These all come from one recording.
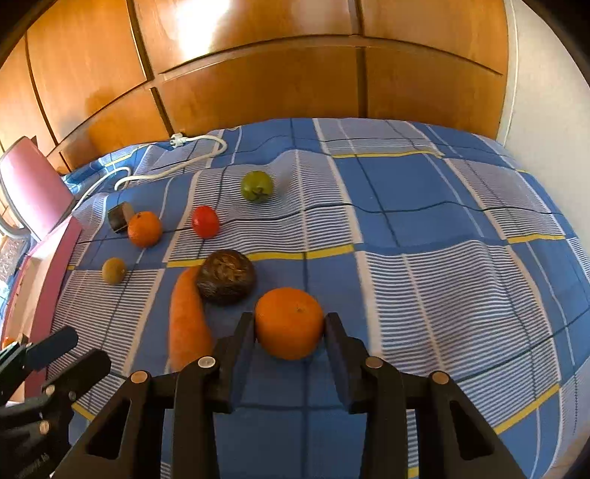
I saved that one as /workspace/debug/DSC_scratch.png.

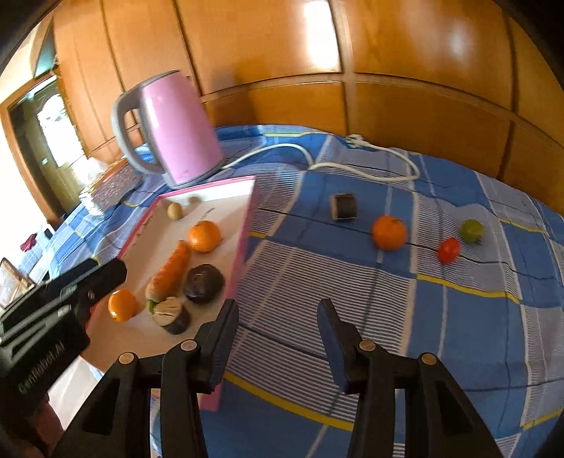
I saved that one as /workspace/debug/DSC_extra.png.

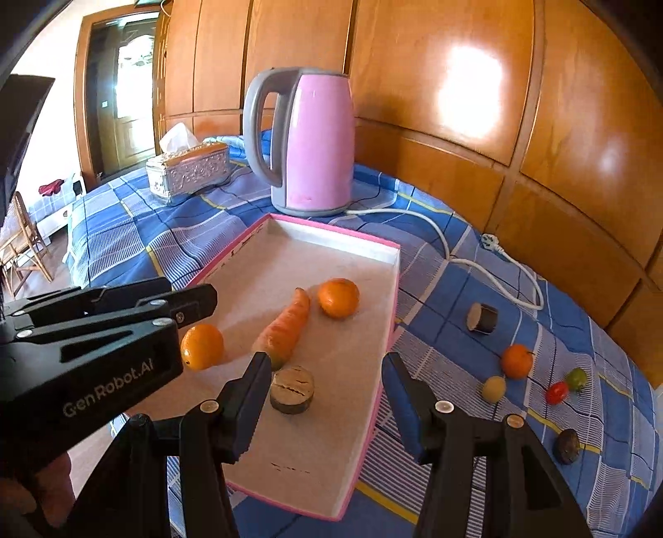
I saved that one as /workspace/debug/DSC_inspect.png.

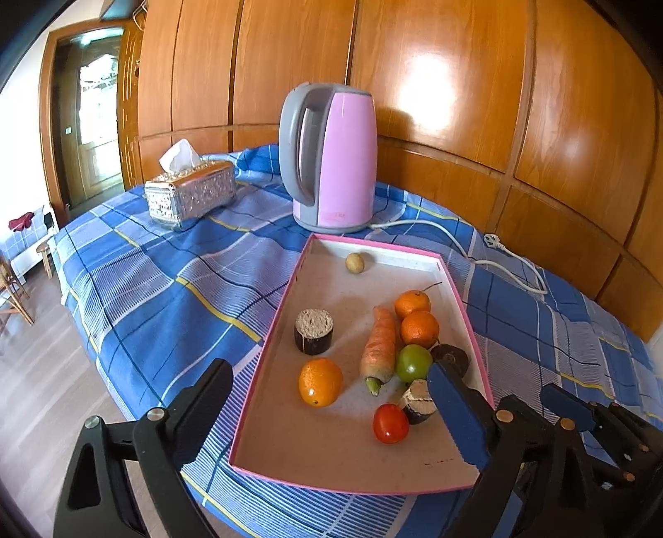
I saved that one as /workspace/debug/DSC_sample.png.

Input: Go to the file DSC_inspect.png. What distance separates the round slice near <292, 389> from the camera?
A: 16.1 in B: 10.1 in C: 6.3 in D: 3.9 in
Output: C
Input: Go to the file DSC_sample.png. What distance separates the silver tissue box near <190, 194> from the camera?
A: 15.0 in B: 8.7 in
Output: A
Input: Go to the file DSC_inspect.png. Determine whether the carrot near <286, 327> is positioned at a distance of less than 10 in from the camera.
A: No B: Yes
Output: B
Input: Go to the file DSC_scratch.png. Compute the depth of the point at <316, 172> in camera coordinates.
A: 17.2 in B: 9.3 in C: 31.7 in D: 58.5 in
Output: B
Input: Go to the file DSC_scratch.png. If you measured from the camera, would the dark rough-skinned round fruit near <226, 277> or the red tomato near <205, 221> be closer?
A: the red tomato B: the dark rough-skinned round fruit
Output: B
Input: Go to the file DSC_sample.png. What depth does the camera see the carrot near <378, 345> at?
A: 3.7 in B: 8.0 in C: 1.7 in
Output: B
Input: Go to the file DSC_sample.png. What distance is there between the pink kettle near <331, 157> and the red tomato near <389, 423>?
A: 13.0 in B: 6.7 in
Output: A
